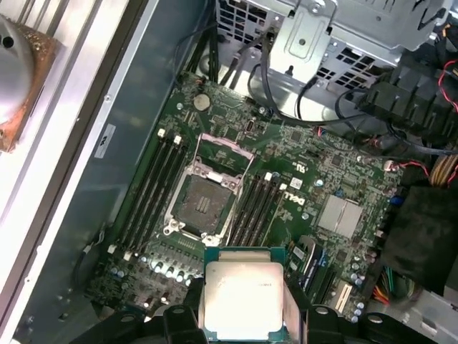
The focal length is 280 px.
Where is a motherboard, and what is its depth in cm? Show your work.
Pixel: (227, 175)
Opposite edges: (132, 183), (364, 279)
Size in pixels = √((364 - 132)² + (279 - 183)²) = 251 px
Physical size ≈ 30.7 cm
Distance from the camera = focal length × physical size / size in pixels = 280 × 30.7 / 251 = 34.2 cm
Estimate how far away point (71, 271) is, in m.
0.282
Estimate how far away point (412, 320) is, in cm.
28.3
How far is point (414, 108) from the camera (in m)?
0.278
